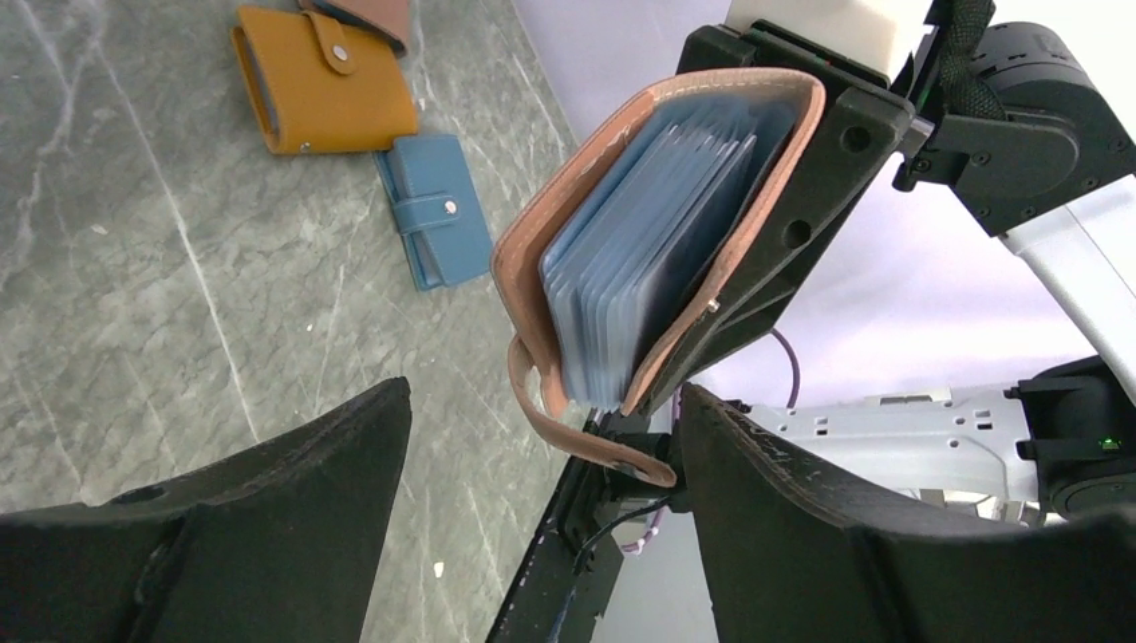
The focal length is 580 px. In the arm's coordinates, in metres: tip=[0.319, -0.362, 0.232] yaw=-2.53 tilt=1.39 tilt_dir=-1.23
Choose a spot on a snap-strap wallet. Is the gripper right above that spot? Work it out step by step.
Snap-strap wallet: pixel (328, 94)
Where the gripper would land: (169, 452)
Gap right in the image ≈ 0.025 m
Gap up in the image ≈ 0.211 m
Image right, in the arm's axes = (cos(yaw), sin(yaw)) = (cos(-2.53), sin(-2.53)) = (-0.819, -0.574)
Image up, in the arm's axes = (-sin(yaw), cos(yaw)) = (0.574, -0.819)
Move = gap right * image right + gap up * image up = 0.025 * (-0.819, -0.574) + 0.211 * (0.574, -0.819) = (0.101, -0.187) m
New position = tip + move = (0.319, -0.362) + (0.101, -0.187) = (0.420, -0.549) m
Distance to move = sqrt(0.101^2 + (-0.187)^2) = 0.213 m
Lined up (within 0.02 m)? 0.213 >= 0.02, so no
